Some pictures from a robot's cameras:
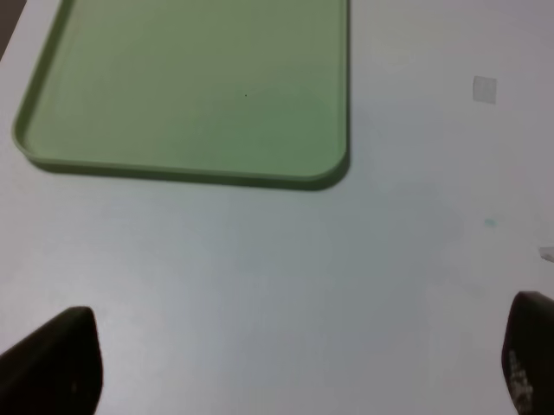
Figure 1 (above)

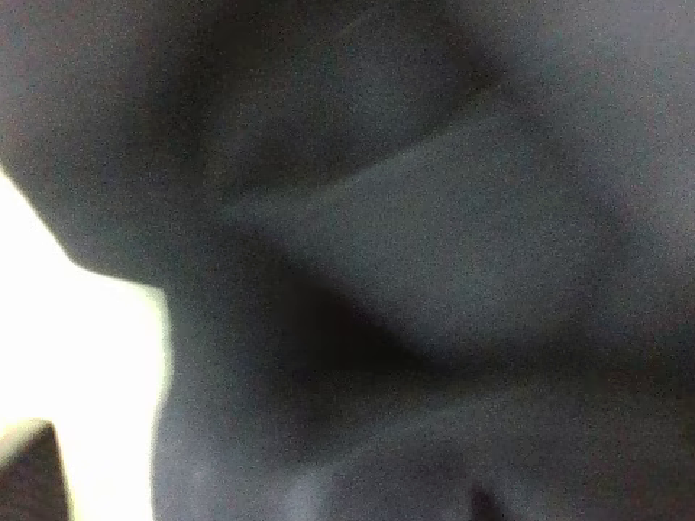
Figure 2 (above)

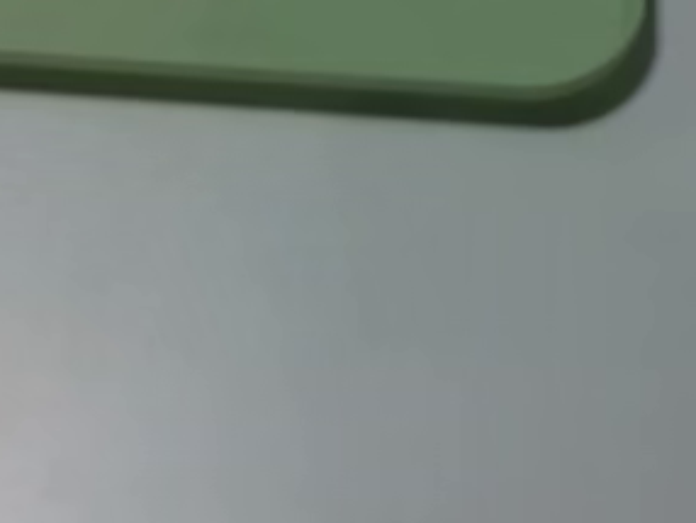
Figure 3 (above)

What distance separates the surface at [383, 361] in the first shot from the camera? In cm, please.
Around 35.0cm

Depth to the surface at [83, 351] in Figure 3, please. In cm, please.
Around 38.5cm

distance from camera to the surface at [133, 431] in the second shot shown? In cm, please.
Around 24.3cm

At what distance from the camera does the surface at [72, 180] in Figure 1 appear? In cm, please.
Around 41.2cm

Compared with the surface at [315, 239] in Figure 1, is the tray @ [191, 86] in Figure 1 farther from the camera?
Yes

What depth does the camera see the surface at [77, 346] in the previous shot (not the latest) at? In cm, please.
Around 24.4cm

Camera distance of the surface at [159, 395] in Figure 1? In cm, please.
Around 33.5cm

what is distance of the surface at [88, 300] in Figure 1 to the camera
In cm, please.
Around 36.5cm

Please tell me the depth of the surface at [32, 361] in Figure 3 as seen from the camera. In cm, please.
Around 38.4cm

